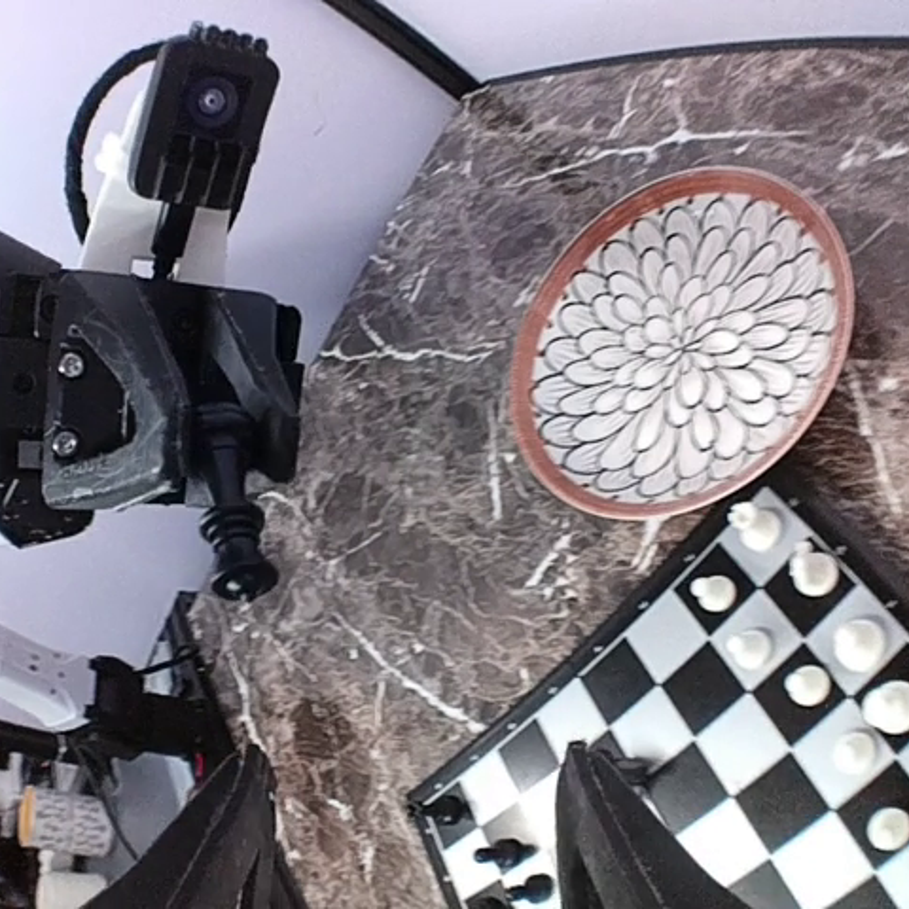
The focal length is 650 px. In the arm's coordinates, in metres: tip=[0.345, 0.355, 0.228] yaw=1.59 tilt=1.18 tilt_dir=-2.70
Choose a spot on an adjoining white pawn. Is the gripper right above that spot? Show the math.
Adjoining white pawn: at (760, 529)
Spot straight below the gripper: (769, 768)
Error right in the picture: about 0.018 m
Error up in the picture: about 0.099 m
Picture right, in the arm's axes = (cos(yaw), sin(yaw)) = (cos(1.59), sin(1.59)) = (-0.019, 1.000)
Picture up, in the arm's axes = (-sin(yaw), cos(yaw)) = (-1.000, -0.019)
Move = error right * picture right + error up * picture up = 0.018 * (-0.019, 1.000) + 0.099 * (-1.000, -0.019) = (-0.099, 0.016) m
Target = tip + move = (0.345, 0.355) + (-0.099, 0.016) = (0.246, 0.371) m
Distance to move = sqrt((-0.099)^2 + 0.016^2) = 0.100 m
Lined up (within 0.02 m)? 0.100 >= 0.02, so no
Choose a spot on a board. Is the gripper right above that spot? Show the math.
Board: at (747, 786)
Spot straight below the gripper: (769, 768)
Error right in the picture: about -0.010 m
Error up in the picture: about -0.006 m
Picture right, in the arm's axes = (cos(yaw), sin(yaw)) = (cos(1.59), sin(1.59)) = (-0.019, 1.000)
Picture up, in the arm's axes = (-sin(yaw), cos(yaw)) = (-1.000, -0.019)
Move = error right * picture right + error up * picture up = -0.010 * (-0.019, 1.000) + (-0.006) * (-1.000, -0.019) = (0.006, -0.010) m
Target = tip + move = (0.345, 0.355) + (0.006, -0.010) = (0.351, 0.345) m
Distance to move = sqrt(0.006^2 + (-0.010)^2) = 0.012 m
Lined up (within 0.02 m)? 0.012 < 0.02, so yes
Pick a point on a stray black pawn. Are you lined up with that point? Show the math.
Stray black pawn: at (508, 853)
Spot straight below the gripper: (769, 768)
Error right in the picture: about -0.137 m
Error up in the picture: about -0.026 m
Picture right, in the arm's axes = (cos(yaw), sin(yaw)) = (cos(1.59), sin(1.59)) = (-0.019, 1.000)
Picture up, in the arm's axes = (-sin(yaw), cos(yaw)) = (-1.000, -0.019)
Move = error right * picture right + error up * picture up = -0.137 * (-0.019, 1.000) + (-0.026) * (-1.000, -0.019) = (0.029, -0.137) m
Target = tip + move = (0.345, 0.355) + (0.029, -0.137) = (0.374, 0.218) m
Distance to move = sqrt(0.029^2 + (-0.137)^2) = 0.140 m
Lined up (within 0.02 m)? 0.140 >= 0.02, so no
